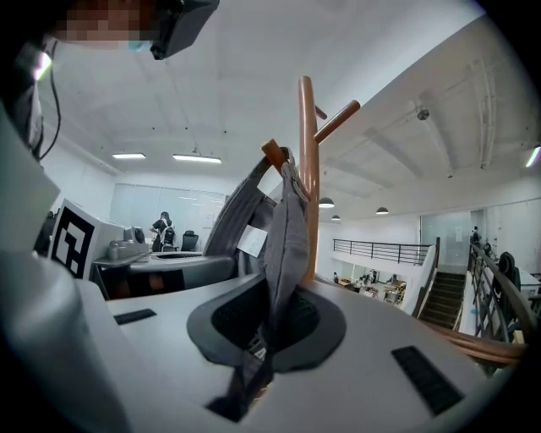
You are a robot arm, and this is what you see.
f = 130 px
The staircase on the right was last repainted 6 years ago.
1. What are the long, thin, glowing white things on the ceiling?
They are ceiling lights.
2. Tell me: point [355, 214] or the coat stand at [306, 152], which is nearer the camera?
The coat stand at [306, 152].
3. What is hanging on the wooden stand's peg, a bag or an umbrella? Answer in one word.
Bag
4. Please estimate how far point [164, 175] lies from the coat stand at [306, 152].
4.85 m.
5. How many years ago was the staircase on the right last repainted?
It was last repainted 6 years ago.
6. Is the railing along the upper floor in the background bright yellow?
No, the railing in the background is black.
